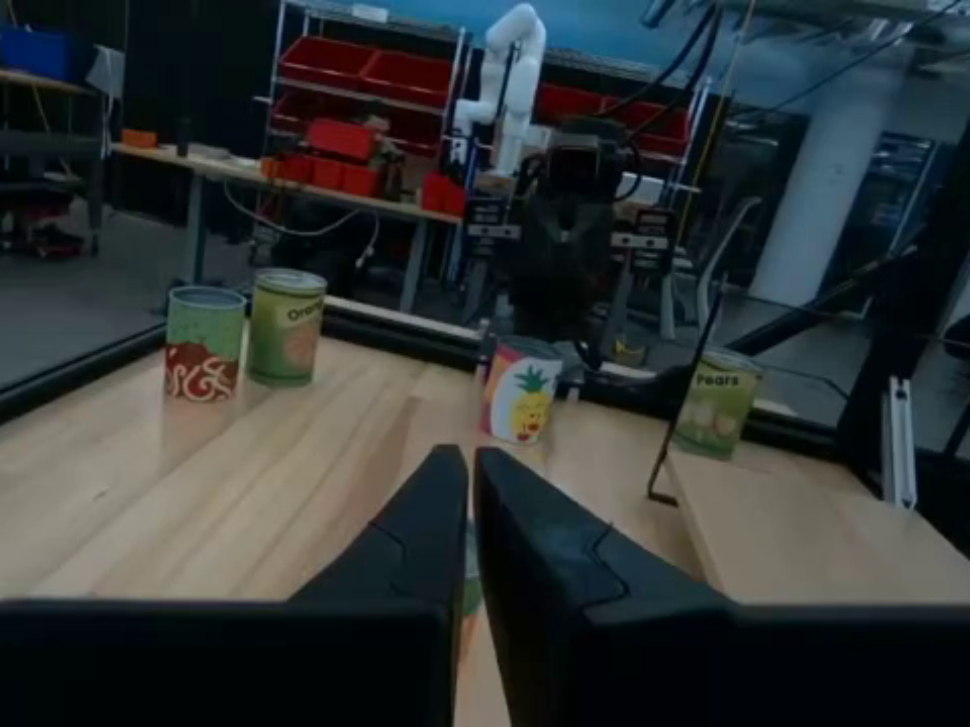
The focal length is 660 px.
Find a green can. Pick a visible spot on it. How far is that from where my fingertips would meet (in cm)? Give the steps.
Where the fingertips would meet: at (481, 484), depth ≈ 11.0 cm
Green can: at (728, 374), depth ≈ 64.2 cm
Forward = object depth − fingertip depth = 64.2 − 11.0 = 53.2 cm
Right of the fingertips ≈ 29.3 cm
Down from the fingertips ≈ -1.4 cm
Straight-line distance = √(forward² + right² + down²) = √(53.2² + 29.3² + (-1.4)²) = 60.8 cm
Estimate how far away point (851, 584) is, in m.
0.411
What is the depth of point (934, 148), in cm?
389.5
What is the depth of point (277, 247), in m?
3.531
